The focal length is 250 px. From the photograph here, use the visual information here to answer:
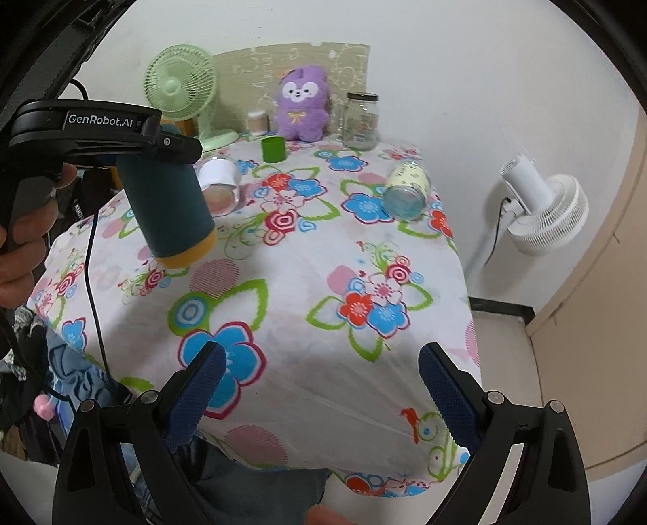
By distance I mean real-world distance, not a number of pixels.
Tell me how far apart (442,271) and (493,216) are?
2.156ft

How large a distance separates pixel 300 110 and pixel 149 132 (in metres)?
0.554

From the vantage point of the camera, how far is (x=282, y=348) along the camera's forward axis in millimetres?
205

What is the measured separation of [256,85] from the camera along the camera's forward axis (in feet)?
1.809

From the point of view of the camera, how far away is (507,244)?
77.6 centimetres

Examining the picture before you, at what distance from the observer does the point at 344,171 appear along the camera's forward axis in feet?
1.444

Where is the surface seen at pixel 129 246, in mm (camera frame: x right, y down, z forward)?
(-296, -44, 297)

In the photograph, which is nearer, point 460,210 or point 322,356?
point 322,356

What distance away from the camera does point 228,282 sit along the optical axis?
254 mm

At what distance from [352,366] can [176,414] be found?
0.154m

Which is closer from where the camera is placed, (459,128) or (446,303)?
(446,303)

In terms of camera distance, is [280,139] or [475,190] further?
[475,190]

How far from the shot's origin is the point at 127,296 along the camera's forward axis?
0.235m

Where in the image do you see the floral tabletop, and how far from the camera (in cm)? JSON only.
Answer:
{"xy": [307, 259], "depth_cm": 27.8}

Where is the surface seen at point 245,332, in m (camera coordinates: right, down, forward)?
(-0.069, 0.052, 0.214)

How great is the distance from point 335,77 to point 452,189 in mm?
488

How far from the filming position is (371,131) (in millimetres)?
496

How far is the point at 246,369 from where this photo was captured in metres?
0.190
